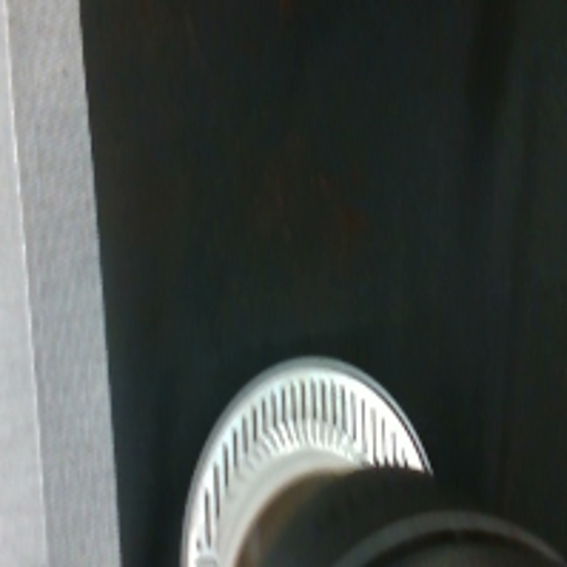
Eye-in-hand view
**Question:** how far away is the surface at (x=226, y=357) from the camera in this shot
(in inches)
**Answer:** 16.6

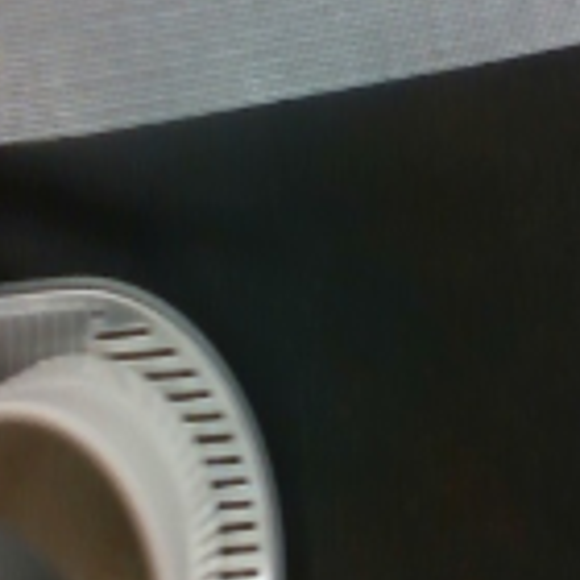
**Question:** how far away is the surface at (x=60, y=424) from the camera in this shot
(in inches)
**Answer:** 11.5

